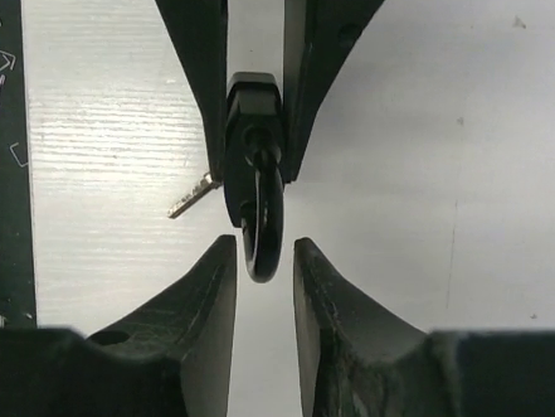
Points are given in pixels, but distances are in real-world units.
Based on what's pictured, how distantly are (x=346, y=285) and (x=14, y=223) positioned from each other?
24.5 cm

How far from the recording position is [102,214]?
0.270 meters

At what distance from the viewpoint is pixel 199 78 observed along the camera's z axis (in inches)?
6.38

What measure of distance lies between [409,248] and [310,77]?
15.4 cm

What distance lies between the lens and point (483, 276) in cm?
29.5

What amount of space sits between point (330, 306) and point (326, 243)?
0.192 meters

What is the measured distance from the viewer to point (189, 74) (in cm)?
16.0

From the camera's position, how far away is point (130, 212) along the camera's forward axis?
0.271m

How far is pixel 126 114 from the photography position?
26.1 centimetres

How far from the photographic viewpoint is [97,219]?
0.271 meters

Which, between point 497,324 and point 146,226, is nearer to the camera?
point 146,226

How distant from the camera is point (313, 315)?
0.296ft

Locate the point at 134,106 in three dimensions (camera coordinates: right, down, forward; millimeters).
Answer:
(-77, -55, 260)

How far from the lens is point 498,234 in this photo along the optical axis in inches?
11.44

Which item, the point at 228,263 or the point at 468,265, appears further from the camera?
the point at 468,265

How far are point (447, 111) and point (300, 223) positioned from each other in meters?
0.103

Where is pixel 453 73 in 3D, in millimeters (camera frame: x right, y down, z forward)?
(97, -74, 270)

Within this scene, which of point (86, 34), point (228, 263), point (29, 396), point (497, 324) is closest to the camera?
point (29, 396)

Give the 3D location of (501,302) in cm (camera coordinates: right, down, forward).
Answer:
(13.4, 5.6, 29.9)

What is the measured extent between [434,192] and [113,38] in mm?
195

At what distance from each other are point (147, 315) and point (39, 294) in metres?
0.221

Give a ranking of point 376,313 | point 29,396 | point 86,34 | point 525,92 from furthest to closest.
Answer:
point 525,92 → point 86,34 → point 376,313 → point 29,396
